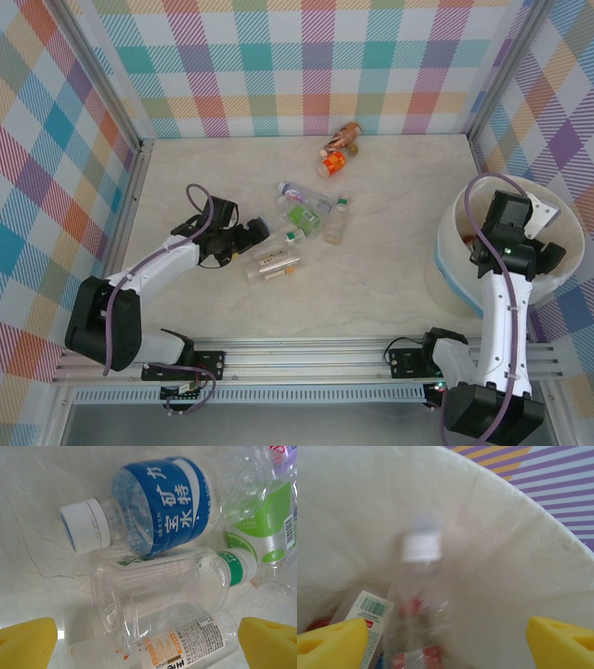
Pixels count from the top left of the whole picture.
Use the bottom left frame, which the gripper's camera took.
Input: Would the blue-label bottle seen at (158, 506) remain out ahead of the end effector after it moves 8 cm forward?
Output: Nope
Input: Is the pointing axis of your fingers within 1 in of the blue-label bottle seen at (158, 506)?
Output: Nope
